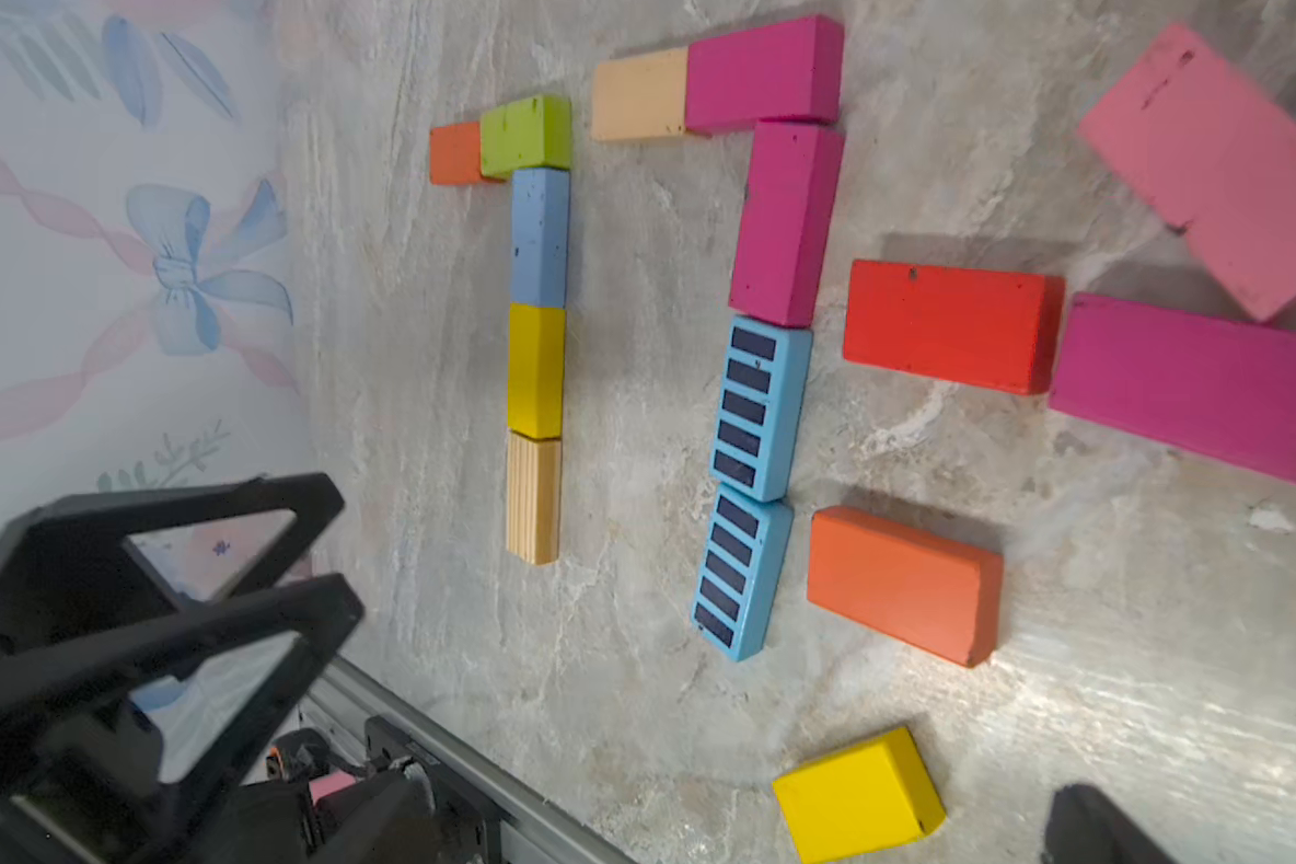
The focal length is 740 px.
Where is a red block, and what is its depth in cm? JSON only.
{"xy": [963, 326], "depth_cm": 20.5}
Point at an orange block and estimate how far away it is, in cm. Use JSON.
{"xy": [920, 586], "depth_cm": 22.0}
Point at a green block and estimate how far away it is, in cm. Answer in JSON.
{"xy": [525, 135], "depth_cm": 35.2}
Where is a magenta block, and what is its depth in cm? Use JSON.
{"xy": [1248, 394], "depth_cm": 16.0}
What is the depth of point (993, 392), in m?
0.22
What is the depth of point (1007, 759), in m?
0.22
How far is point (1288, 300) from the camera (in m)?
0.15
